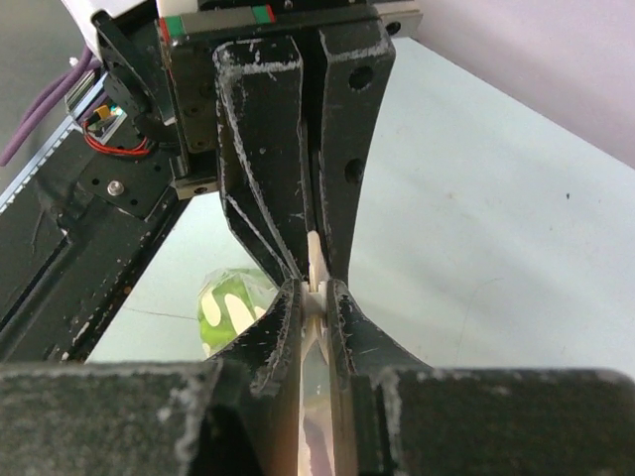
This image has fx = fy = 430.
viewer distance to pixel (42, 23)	43.6 centimetres
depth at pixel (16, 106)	40.8 centimetres
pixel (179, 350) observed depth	38.1 centimetres
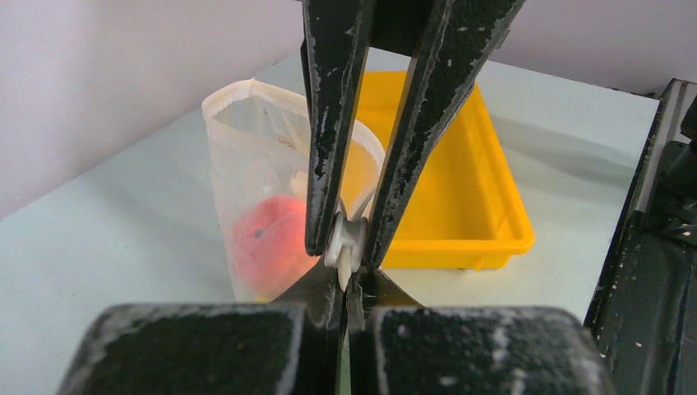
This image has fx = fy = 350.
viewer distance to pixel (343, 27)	7.4 centimetres
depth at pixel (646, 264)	39.1 centimetres
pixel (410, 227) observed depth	44.9 centimetres
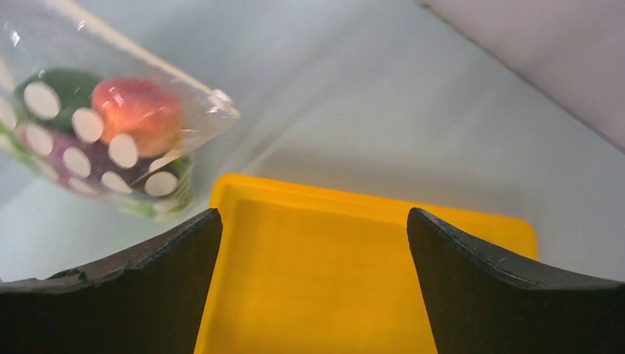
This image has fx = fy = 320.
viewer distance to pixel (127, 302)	7.5 centimetres
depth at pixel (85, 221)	40.1 centimetres
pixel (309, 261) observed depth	39.7 centimetres
